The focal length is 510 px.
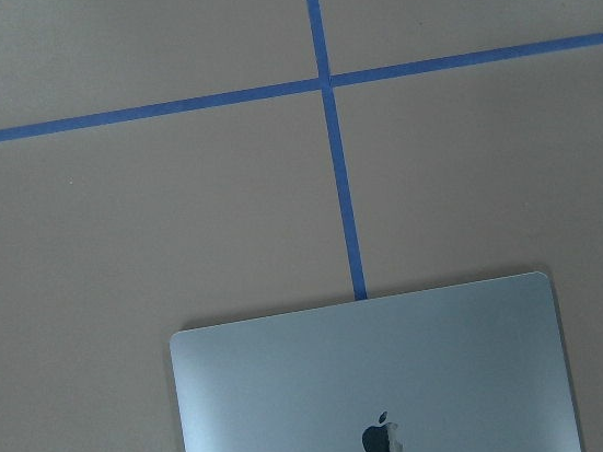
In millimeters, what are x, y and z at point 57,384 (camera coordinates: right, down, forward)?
(-201, 131, 426)

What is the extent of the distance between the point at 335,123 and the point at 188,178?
0.430ft

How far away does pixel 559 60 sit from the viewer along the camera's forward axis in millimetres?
415

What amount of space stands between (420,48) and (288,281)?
224 mm

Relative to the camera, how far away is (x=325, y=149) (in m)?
0.423

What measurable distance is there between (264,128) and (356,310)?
16.8 cm

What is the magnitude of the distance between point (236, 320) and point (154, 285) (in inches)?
2.92

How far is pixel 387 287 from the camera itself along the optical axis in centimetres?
41.6

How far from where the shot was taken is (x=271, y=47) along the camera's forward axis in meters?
0.427

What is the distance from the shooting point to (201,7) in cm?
43.1

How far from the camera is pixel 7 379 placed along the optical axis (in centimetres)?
42.8

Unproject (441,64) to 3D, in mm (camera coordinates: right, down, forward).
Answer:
(117, -135, 420)

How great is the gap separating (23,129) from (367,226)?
11.84 inches

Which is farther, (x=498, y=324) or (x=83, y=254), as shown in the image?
(x=83, y=254)

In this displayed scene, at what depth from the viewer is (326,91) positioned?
16.70 inches

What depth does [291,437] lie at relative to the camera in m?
0.406

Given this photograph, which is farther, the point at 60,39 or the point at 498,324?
the point at 60,39

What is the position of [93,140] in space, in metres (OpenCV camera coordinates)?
(-0.175, -0.072, 0.433)

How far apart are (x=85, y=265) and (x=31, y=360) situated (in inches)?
3.56

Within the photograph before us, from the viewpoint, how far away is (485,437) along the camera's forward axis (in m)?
0.398

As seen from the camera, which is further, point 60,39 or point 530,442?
point 60,39
